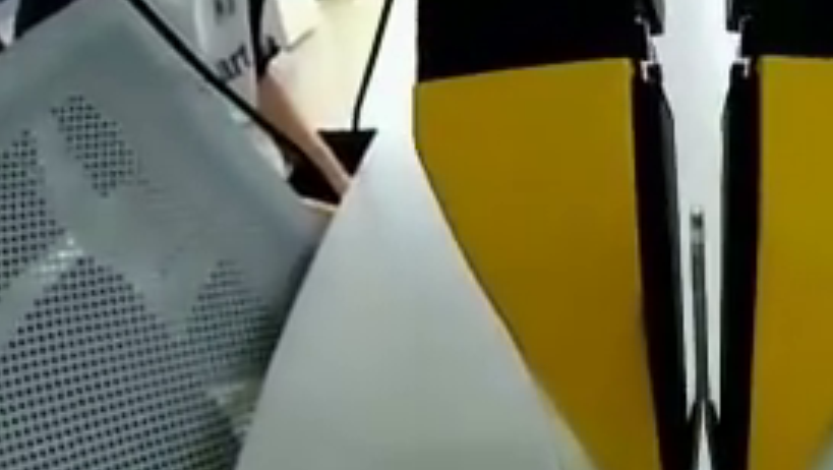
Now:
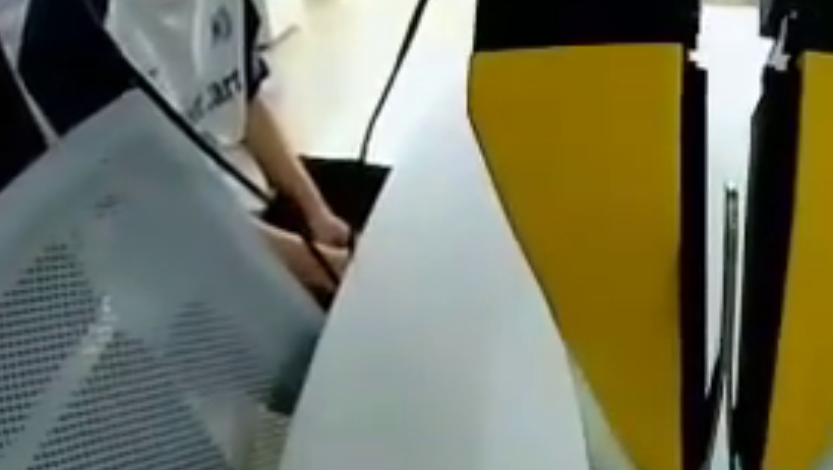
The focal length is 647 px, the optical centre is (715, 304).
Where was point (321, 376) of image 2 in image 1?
[319, 292]
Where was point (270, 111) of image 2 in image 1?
[282, 89]
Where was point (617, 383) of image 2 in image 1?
moved
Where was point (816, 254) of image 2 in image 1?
moved
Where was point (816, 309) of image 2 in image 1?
moved
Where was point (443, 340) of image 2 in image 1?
hidden
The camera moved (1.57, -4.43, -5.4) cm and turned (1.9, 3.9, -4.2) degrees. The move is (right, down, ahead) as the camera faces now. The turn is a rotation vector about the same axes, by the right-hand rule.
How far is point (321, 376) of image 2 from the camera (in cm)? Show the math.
Match in image 1: (319, 292)
Lens distortion: too large to triangulate
Estimated depth ≈ 26.8 cm
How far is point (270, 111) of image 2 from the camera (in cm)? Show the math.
Match in image 1: (282, 89)
Lens distortion: too large to triangulate
Estimated depth ≈ 72.3 cm
